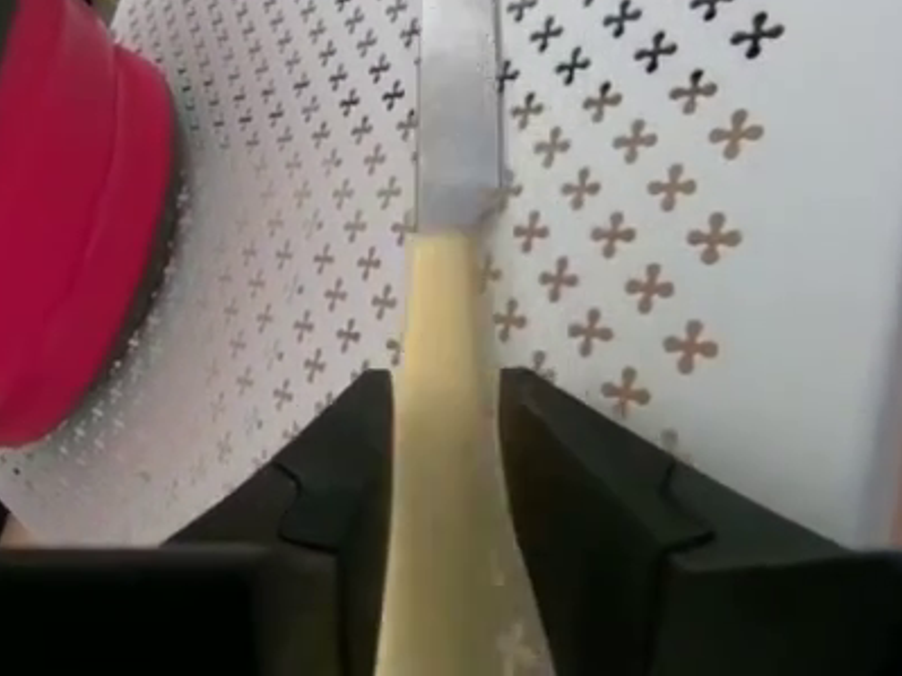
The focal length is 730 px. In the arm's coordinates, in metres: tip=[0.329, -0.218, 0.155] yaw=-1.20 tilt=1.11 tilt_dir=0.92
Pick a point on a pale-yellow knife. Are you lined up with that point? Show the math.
Pale-yellow knife: at (451, 292)
Going straight down, the gripper lands at: (476, 405)
Offset right in the image: about -0.005 m
Offset up in the image: about 0.022 m
Image right, in the arm's axes = (cos(yaw), sin(yaw)) = (cos(-1.20), sin(-1.20)) = (0.362, -0.932)
Image up, in the arm's axes = (-sin(yaw), cos(yaw)) = (0.932, 0.362)
Move = offset right * image right + offset up * image up = -0.005 * (0.362, -0.932) + 0.022 * (0.932, 0.362) = (0.019, 0.013) m
Target = tip + move = (0.329, -0.218) + (0.019, 0.013) = (0.348, -0.205) m
Distance to move = sqrt(0.019^2 + 0.013^2) = 0.023 m
Lined up (within 0.02 m)? 0.023 >= 0.02, so no
